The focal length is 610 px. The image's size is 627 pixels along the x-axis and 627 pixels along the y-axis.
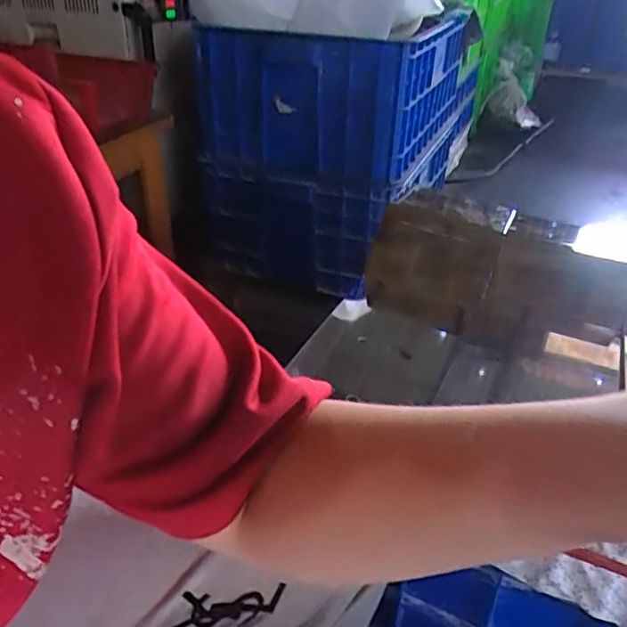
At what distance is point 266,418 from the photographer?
0.780 feet

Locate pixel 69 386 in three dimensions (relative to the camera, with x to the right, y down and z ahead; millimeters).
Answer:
(-77, 23, 193)

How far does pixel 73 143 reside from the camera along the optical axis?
0.184 metres

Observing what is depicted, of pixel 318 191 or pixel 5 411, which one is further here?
pixel 318 191

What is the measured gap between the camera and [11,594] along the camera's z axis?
261 millimetres

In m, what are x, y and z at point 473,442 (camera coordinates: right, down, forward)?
(0.051, 0.041, 0.193)

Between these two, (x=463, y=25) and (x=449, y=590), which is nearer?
(x=449, y=590)

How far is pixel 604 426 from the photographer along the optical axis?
0.165 m

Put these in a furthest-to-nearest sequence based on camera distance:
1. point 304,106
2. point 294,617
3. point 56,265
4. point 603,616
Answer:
point 304,106, point 603,616, point 294,617, point 56,265

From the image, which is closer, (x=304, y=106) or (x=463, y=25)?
(x=304, y=106)

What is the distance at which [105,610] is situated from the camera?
397 millimetres

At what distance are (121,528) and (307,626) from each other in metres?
0.142

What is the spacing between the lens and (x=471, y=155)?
6.857 ft

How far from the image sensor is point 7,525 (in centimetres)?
24.2

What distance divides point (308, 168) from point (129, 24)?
16.27 inches

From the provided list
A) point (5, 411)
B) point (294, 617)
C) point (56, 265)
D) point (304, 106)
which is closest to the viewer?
point (56, 265)

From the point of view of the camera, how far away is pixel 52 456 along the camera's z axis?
0.688 feet

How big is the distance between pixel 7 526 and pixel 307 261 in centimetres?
96.6

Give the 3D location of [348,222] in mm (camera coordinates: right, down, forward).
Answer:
(65, -168, 1117)

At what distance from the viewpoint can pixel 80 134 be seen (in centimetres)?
18.6

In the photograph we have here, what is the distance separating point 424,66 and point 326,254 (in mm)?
372

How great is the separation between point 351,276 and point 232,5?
1.692 feet

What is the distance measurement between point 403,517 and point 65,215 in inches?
5.95
